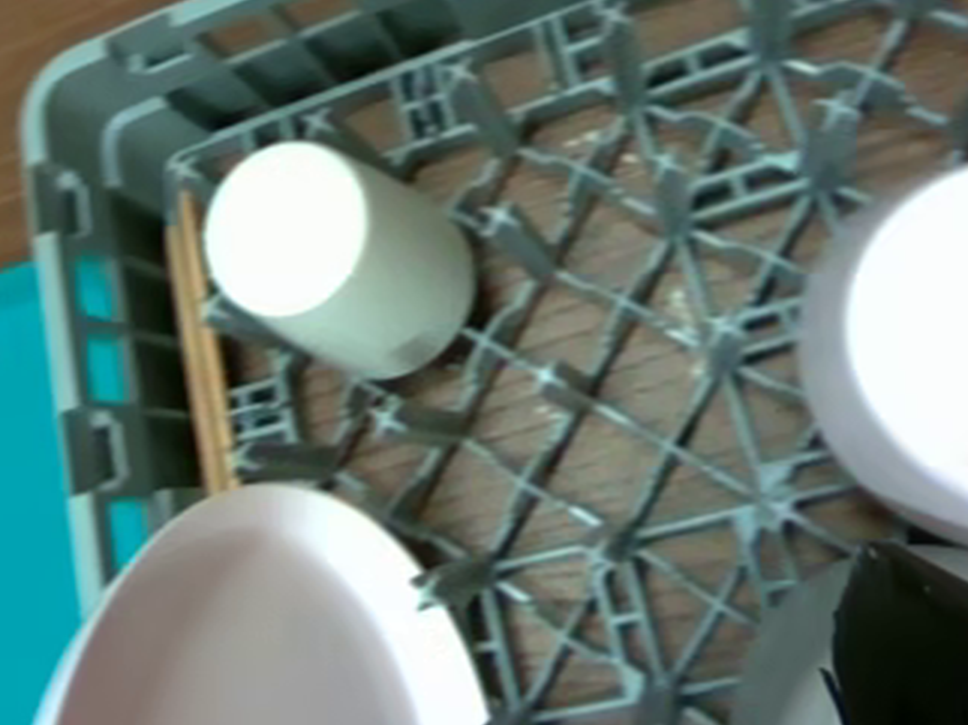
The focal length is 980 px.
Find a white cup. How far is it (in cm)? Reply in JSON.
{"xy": [338, 251], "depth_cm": 30.0}
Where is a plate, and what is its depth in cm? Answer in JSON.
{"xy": [266, 663], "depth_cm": 29.0}
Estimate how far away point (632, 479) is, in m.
0.350
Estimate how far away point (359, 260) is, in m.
0.297
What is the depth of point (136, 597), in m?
0.245
